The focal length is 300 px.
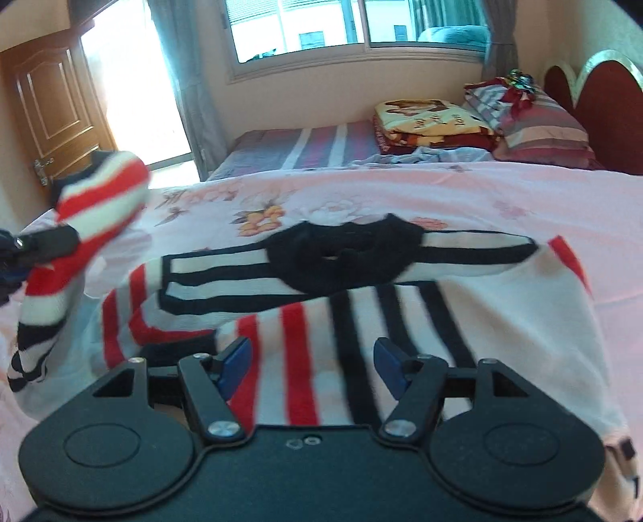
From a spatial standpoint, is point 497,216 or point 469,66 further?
point 469,66

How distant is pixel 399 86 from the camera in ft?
4.791

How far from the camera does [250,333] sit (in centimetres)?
21.7

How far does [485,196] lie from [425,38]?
2.142 m

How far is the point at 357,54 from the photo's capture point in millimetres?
1405

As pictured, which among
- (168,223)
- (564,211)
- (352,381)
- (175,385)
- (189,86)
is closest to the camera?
(175,385)

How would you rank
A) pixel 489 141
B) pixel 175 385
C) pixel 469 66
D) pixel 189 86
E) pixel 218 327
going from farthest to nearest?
pixel 189 86 > pixel 469 66 > pixel 489 141 > pixel 218 327 > pixel 175 385

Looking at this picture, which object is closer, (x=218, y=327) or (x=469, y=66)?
(x=218, y=327)

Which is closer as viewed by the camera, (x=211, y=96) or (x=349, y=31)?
(x=349, y=31)

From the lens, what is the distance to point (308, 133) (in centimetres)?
156.2

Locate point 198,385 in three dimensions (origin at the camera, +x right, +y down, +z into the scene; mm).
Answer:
(-32, 31, 73)

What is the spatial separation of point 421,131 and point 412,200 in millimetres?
914

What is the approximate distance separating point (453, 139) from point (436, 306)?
3.579 feet

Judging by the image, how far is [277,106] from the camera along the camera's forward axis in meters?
1.640

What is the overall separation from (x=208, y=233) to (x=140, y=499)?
0.365 meters

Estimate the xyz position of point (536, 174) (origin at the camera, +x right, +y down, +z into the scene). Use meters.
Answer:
(0.344, -0.153, 0.352)

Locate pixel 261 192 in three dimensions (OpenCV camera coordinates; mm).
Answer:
(-77, -115, 416)

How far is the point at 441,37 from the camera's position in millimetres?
1471

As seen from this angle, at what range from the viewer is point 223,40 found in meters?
1.394

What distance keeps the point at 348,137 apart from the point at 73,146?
6.409 feet

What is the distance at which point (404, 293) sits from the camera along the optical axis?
0.747 feet

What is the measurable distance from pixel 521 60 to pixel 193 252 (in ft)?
6.769

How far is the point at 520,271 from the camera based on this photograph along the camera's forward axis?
221 mm
